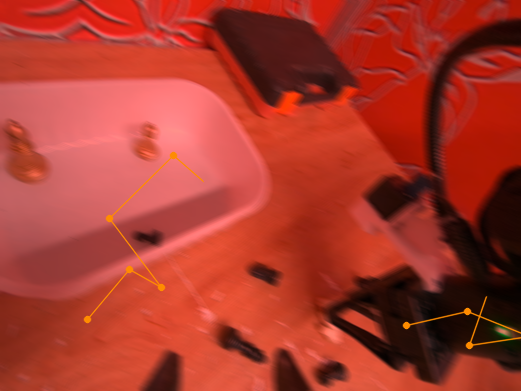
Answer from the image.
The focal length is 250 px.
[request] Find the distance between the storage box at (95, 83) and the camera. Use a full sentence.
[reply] The camera depth at the storage box at (95, 83) is 22.8 centimetres.
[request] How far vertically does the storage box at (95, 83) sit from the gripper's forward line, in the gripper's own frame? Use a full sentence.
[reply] According to the wrist camera, the storage box at (95, 83) sits relative to the claw's center line at 8.6 centimetres up.
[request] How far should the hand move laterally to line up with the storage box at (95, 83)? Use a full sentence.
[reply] The horizontal offset in the image from the tool tip to the storage box at (95, 83) is 11.8 centimetres left.
